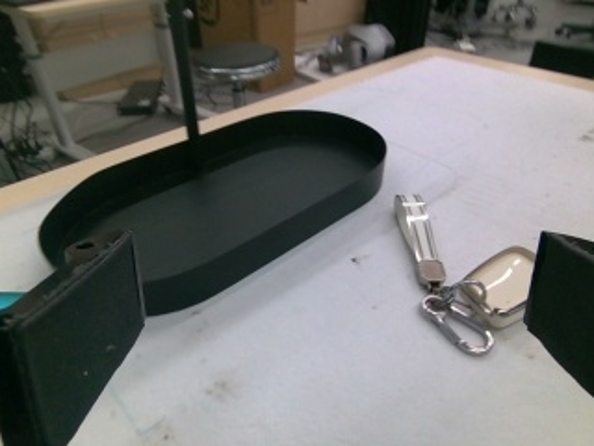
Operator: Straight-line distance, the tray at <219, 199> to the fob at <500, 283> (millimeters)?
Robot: 225 mm or so.
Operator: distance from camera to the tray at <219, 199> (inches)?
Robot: The tray at <219, 199> sits about 13.7 in away.
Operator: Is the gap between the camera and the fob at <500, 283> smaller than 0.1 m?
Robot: no
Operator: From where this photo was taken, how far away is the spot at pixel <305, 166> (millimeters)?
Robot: 394 mm or so.
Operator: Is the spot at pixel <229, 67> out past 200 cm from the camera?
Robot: no
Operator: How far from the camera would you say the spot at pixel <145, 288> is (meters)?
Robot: Approximately 0.236 m.
